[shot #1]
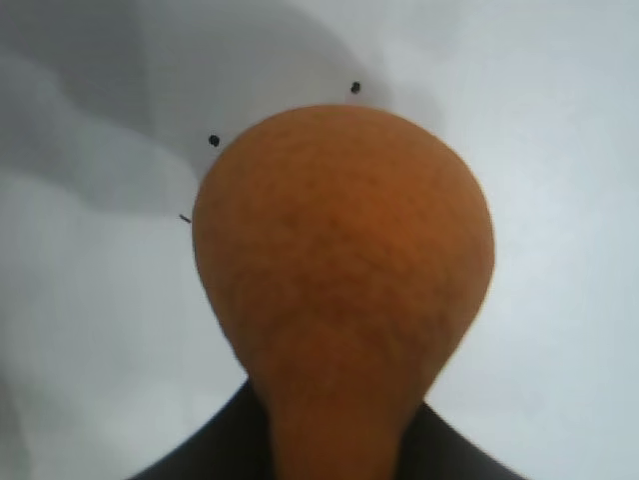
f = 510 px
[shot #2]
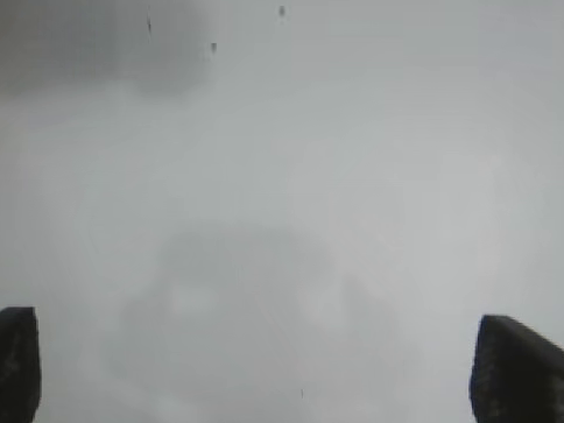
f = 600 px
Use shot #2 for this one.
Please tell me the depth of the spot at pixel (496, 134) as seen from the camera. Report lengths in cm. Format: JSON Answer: {"value_cm": 27.9}
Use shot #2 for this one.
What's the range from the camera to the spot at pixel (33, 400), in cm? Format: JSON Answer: {"value_cm": 11.7}
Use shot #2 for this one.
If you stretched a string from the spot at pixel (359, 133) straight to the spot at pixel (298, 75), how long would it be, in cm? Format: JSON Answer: {"value_cm": 3.8}
